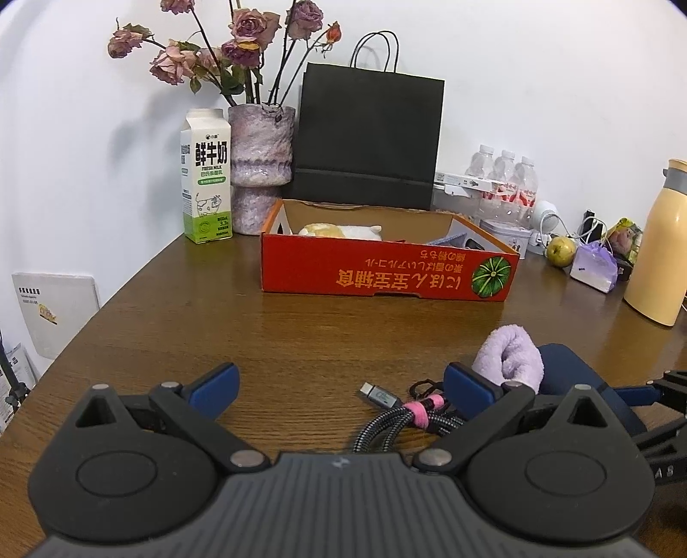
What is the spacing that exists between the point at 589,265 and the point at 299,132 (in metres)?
0.610

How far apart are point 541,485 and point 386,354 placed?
0.237 meters

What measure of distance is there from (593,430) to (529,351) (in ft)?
0.556

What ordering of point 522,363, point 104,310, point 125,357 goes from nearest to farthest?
point 522,363 → point 125,357 → point 104,310

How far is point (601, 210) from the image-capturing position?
0.713 metres

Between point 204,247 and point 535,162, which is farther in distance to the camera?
point 535,162

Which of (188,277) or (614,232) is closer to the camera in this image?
(188,277)

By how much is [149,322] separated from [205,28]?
0.623 meters

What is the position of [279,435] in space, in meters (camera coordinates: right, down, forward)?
(-0.040, 0.096, 0.188)

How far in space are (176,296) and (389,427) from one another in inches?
10.97

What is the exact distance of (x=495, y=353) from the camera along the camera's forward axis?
0.670ft

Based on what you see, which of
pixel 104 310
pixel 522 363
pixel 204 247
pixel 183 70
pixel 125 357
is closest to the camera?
pixel 522 363

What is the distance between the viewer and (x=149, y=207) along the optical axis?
62.5cm

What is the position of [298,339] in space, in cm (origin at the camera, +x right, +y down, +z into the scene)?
(-4.0, 4.9, 29.0)

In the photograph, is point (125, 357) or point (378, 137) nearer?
point (125, 357)

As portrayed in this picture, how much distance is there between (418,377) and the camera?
0.254 meters

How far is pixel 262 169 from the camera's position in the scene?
1.662ft

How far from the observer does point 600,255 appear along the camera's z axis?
1.570 feet

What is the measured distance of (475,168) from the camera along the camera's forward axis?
640 mm

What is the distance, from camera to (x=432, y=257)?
35.9 cm

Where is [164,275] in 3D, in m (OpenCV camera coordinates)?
(-0.238, -0.014, 0.382)

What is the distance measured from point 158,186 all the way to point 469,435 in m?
0.746

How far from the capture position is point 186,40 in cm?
47.6
